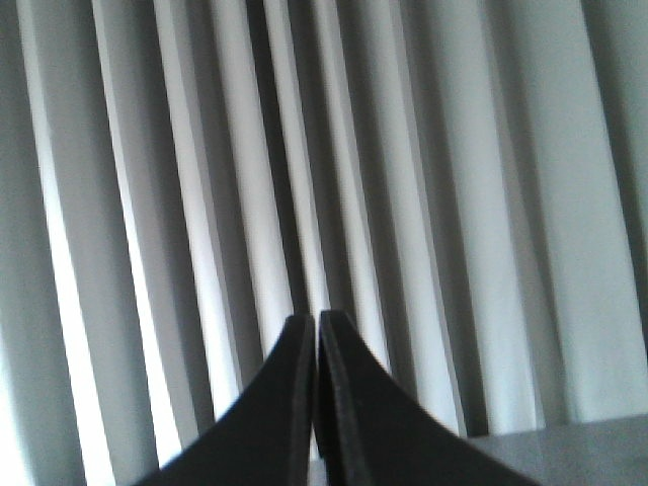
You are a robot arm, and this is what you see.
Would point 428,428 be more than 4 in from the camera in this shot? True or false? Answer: false
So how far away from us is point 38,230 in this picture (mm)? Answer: about 802 mm
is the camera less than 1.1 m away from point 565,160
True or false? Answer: true
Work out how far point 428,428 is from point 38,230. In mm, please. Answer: about 872 mm
